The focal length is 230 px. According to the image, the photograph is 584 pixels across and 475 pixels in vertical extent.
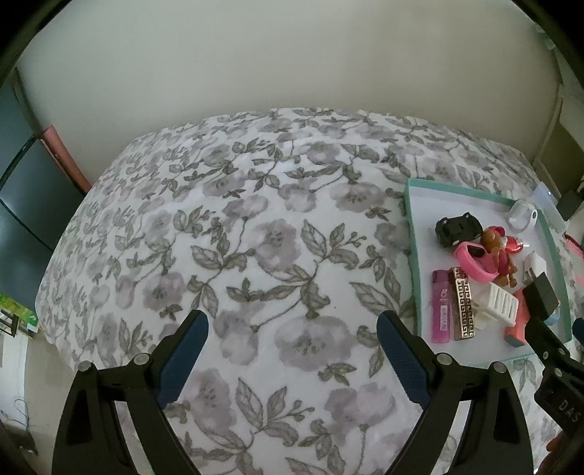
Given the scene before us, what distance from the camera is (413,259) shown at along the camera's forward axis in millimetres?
221

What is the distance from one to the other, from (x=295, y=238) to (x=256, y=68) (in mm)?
460

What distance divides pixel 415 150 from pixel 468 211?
0.486ft

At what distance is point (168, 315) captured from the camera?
9.47 inches

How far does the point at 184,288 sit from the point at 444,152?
48.5 centimetres

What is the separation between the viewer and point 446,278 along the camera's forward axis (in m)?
0.198

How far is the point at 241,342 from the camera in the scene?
215 millimetres

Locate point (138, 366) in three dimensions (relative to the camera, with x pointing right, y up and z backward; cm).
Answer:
(-5.8, -4.3, -6.2)

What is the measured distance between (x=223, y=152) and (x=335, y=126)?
0.748 feet

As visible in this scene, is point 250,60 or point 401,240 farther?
point 250,60

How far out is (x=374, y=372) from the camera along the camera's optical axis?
0.591 ft

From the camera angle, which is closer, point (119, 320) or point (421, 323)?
point (421, 323)

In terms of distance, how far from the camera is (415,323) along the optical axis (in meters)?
0.196

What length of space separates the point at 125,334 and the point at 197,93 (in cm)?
61.7

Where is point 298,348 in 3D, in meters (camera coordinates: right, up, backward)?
(0.007, -0.094, -0.206)

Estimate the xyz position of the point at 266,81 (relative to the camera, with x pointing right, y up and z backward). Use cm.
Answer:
(-6.1, 41.9, -43.6)

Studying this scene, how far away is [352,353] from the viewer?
0.637 feet

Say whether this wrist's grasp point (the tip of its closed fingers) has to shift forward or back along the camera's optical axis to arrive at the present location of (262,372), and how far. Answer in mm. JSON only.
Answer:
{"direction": "forward", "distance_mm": 66}

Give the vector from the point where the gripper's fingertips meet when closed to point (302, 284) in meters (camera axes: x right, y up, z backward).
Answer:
(0.012, 0.000, -0.109)

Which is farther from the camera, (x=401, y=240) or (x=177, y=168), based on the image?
(x=177, y=168)

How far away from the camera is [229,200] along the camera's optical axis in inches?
12.70

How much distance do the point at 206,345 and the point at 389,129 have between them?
1.546ft

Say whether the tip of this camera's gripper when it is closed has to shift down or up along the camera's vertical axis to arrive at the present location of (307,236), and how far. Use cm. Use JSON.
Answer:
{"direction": "up", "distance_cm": 5.2}

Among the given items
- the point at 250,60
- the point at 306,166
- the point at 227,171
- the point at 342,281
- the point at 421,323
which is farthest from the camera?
the point at 250,60

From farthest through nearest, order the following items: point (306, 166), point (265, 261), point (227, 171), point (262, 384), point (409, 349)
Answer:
point (227, 171) → point (306, 166) → point (265, 261) → point (262, 384) → point (409, 349)

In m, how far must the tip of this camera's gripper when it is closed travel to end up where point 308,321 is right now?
0.096

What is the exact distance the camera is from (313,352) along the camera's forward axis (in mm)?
201
